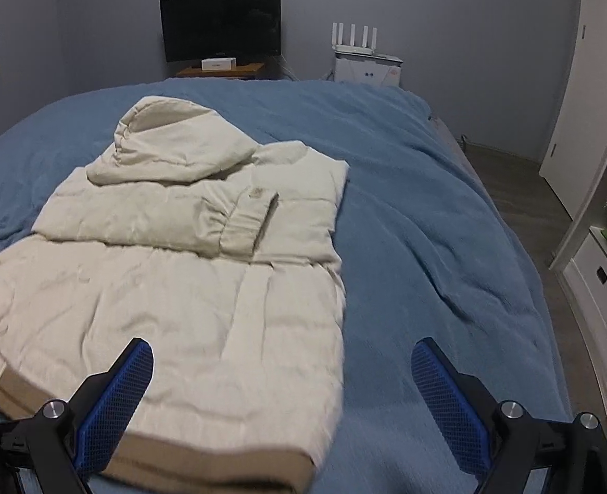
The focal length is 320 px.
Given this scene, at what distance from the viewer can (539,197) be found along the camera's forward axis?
5.609 feet

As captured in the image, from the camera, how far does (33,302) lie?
242mm

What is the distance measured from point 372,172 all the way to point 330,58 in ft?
4.752

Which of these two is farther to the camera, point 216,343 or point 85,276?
point 85,276

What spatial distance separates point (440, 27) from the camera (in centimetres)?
147.5

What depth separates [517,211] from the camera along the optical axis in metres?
1.563

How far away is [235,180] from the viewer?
529 millimetres

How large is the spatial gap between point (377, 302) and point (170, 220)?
1.011 ft

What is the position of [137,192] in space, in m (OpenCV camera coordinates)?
(-0.274, -0.092, 0.475)

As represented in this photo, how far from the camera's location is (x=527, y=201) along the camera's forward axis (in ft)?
5.444

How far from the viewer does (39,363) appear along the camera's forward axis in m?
0.189

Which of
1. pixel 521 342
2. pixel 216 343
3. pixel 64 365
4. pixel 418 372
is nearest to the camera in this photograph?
pixel 418 372

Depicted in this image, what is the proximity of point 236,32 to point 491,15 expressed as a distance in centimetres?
160.2

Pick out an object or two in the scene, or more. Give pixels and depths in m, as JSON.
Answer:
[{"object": "cream hooded jacket", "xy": [190, 279], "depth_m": 0.366}, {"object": "tan hem", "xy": [202, 472], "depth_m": 0.143}, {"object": "sleeve", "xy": [160, 217], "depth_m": 0.439}]

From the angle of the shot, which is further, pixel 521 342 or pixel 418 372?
pixel 521 342

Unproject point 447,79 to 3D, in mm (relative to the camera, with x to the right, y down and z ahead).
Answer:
(925, -1058, 1684)

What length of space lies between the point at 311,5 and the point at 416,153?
1.462 m

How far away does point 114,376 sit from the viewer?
0.260ft
